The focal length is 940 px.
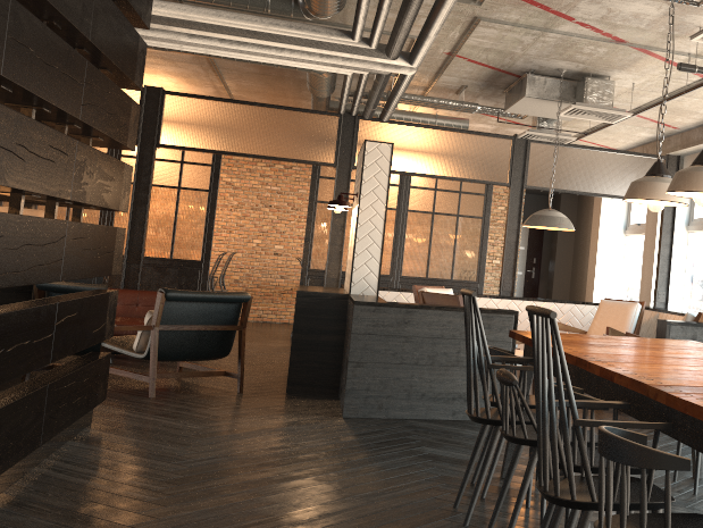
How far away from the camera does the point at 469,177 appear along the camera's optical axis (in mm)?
11329

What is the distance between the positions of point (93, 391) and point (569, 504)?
3.99m

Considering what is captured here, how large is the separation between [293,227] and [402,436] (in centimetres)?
983

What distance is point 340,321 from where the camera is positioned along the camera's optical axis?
8267mm

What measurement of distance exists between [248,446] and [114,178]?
5.61 ft

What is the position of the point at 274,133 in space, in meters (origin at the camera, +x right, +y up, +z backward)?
(-0.79, 1.44, -11.25)

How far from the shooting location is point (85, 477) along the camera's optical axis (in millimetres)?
5160

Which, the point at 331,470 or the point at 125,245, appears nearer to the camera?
the point at 331,470

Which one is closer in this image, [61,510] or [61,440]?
[61,510]

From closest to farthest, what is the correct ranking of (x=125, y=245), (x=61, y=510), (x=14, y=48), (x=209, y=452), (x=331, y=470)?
(x=14, y=48), (x=61, y=510), (x=331, y=470), (x=209, y=452), (x=125, y=245)

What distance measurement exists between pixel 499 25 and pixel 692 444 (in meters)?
5.51

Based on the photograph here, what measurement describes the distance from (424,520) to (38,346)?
1.89 meters

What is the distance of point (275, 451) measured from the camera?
231 inches

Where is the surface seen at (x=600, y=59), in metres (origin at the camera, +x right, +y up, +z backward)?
(2.14, 1.85, -8.29)

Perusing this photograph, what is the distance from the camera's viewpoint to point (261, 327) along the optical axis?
1492cm

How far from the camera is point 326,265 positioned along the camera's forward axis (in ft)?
36.9

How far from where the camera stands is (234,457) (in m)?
5.69

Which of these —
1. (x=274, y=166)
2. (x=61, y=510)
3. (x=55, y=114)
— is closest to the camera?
(x=61, y=510)

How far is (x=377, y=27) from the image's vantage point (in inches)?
267

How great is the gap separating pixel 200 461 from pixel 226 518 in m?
1.17

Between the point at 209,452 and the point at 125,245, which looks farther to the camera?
the point at 125,245

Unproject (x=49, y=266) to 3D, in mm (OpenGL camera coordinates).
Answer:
(-1272, -2, -4937)

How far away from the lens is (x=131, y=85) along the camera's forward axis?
652 centimetres
